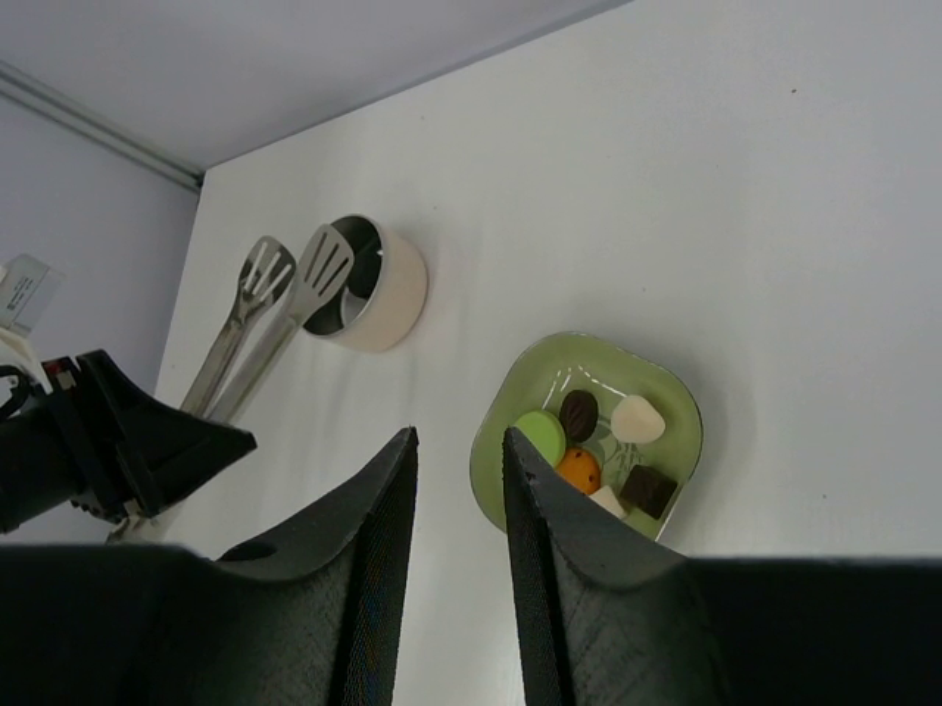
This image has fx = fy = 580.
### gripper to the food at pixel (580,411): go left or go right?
right

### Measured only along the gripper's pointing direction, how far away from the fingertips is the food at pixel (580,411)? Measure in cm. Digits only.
14.7

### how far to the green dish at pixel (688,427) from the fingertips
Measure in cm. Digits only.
23.4

